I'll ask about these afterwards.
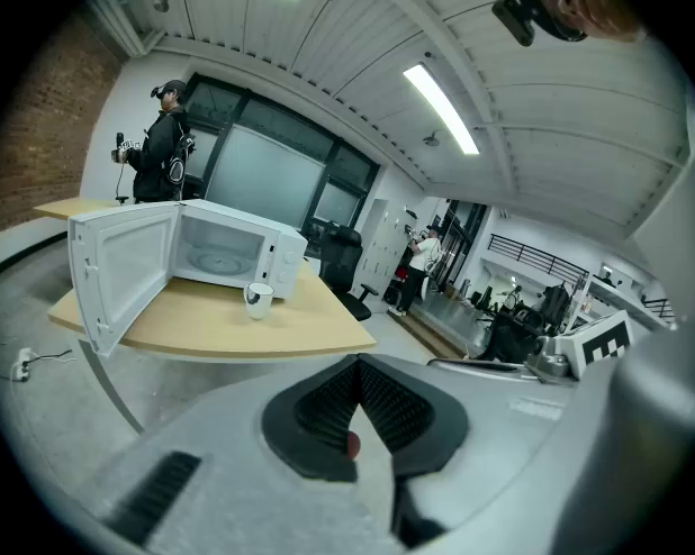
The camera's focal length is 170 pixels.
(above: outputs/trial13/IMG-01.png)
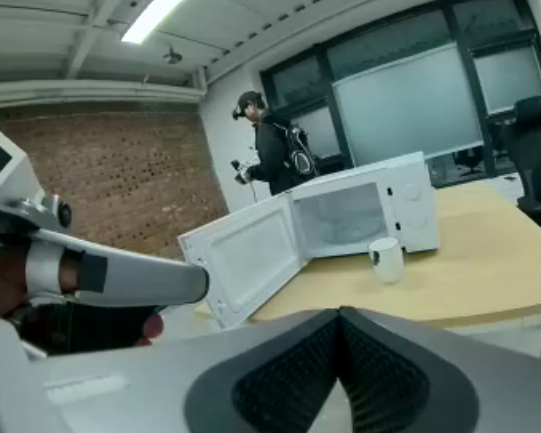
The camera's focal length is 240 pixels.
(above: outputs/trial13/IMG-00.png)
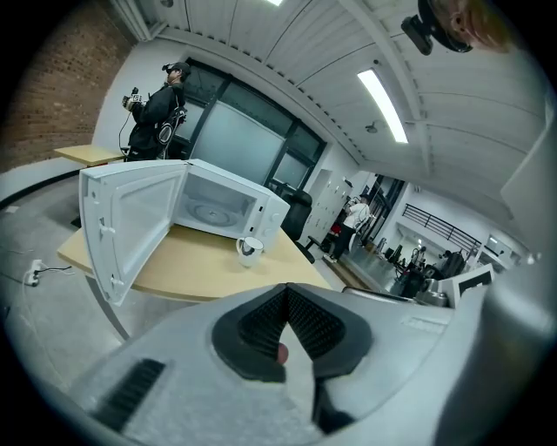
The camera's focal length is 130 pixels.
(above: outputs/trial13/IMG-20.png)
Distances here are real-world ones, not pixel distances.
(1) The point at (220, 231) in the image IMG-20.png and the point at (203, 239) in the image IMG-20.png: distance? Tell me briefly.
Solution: It comes to 0.3 ft.
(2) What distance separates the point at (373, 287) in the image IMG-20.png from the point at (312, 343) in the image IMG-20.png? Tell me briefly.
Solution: My estimate is 10.7 ft.
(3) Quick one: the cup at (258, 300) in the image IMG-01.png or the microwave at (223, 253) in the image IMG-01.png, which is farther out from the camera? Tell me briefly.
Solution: I think the microwave.
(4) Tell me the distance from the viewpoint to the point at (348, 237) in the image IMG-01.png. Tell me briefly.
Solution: Maybe 5.7 ft.
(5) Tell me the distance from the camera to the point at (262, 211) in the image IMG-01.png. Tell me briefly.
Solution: About 8.1 ft.
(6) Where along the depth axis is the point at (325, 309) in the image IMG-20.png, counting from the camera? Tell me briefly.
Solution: Approximately 0.2 ft.
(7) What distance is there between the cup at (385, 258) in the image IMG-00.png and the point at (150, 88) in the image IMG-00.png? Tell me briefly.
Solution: They're about 11.2 ft apart.
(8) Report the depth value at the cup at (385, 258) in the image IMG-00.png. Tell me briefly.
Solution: Close to 1.6 ft.
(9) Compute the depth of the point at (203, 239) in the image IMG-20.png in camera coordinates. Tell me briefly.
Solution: It's about 1.6 ft away.
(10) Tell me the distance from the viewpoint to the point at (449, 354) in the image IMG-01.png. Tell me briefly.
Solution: 7.0 ft, roughly.
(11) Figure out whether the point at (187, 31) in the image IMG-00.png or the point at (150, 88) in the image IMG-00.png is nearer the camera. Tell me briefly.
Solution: The point at (187, 31) in the image IMG-00.png is closest.
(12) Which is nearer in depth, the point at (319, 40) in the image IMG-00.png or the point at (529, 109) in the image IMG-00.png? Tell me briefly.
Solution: Closer: the point at (529, 109) in the image IMG-00.png
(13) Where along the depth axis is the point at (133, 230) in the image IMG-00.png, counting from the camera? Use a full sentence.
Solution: The point at (133, 230) in the image IMG-00.png sits about 9.9 ft away.
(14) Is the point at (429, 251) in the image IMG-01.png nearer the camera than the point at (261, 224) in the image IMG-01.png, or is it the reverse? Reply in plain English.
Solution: The point at (261, 224) in the image IMG-01.png, by the look of it.
